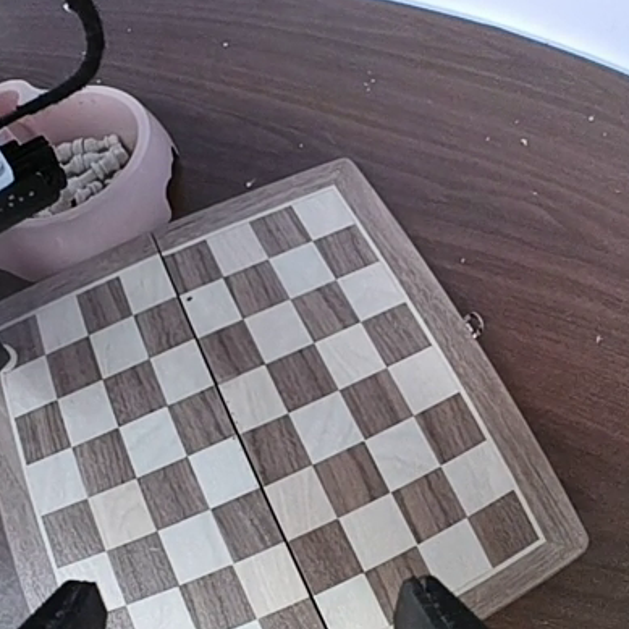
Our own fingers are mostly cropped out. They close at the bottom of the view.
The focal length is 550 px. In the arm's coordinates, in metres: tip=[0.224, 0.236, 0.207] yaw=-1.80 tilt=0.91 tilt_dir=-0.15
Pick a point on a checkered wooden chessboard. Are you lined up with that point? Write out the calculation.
Checkered wooden chessboard: at (238, 426)
Spot straight below the gripper: (291, 596)
Offset right in the picture ≈ -0.024 m
Offset up in the picture ≈ 0.090 m
Picture right, in the arm's axes = (cos(yaw), sin(yaw)) = (cos(-1.80), sin(-1.80)) = (-0.227, -0.974)
Picture up, in the arm's axes = (-sin(yaw), cos(yaw)) = (0.974, -0.227)
Move = offset right · picture right + offset up · picture up = -0.024 · (-0.227, -0.974) + 0.090 · (0.974, -0.227) = (0.093, 0.003) m
Goal = tip + move = (0.224, 0.236) + (0.093, 0.003) = (0.317, 0.239) m
Distance to move = √(0.093² + 0.003²) = 0.093 m
Lined up (within 0.02 m)? 0.093 ≥ 0.02, so no
